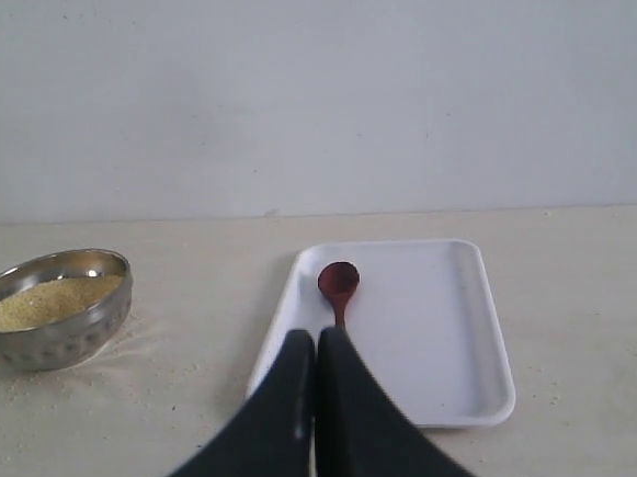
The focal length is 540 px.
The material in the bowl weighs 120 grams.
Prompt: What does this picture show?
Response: A robot gripper's dark fingers reach over a pale tabletop that holds a white tray with a dark red spoon-like utensil in it and a metal bowl of tan, grainy material.

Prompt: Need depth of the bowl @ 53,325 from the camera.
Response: Approximately 43.1 cm

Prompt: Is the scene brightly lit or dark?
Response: Fairly bright, with soft, even light

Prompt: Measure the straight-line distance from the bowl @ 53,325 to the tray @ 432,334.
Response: Approximately 30.9 cm

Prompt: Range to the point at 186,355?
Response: Approximately 48.3 cm

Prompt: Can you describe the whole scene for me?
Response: A pale, light-brown surface sits in front of a plain, light-coloured wall. On the left is a shiny metal bowl filled with something tan and grainy, and to the right of it is a white tray with a dark red spoon-like utensil inside. The dark fingers of a gripper come in from the bottom of the view.

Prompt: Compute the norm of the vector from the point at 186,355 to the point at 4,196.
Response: Approximately 48.5 cm

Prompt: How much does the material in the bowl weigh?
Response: 120 grams

